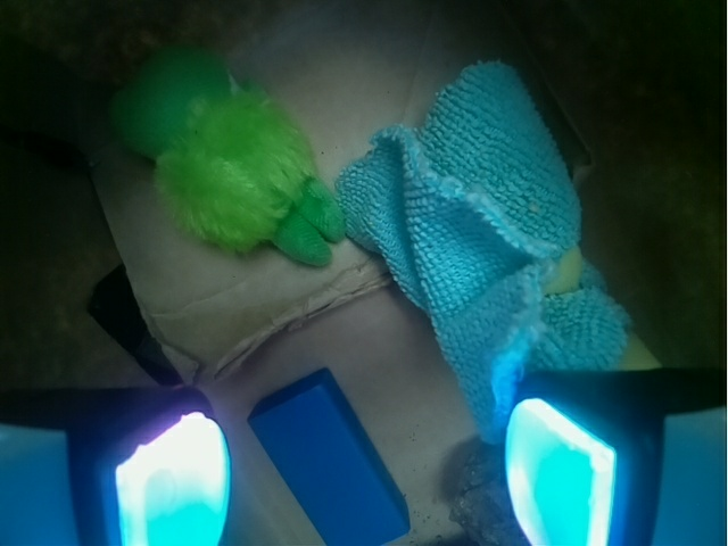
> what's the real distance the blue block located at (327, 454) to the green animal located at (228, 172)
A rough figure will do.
10 centimeters
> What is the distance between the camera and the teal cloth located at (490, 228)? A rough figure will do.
7 centimeters
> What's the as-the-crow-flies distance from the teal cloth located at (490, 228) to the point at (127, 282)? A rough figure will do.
12 centimeters
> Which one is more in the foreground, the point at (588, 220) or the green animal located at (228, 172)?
the green animal located at (228, 172)
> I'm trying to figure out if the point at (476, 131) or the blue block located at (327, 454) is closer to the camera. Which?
the point at (476, 131)
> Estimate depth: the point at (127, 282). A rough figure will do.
13 centimeters
